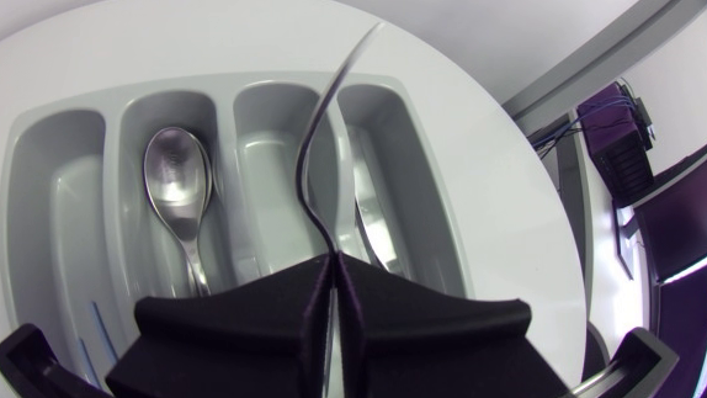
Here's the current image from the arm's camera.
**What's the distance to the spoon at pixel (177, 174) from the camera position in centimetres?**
14.0 cm

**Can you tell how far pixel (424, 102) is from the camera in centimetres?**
29.9 cm

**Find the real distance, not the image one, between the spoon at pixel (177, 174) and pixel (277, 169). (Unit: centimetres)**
7.2 cm

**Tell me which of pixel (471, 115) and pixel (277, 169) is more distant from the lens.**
Pixel (471, 115)

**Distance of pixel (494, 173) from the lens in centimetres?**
31.8 cm

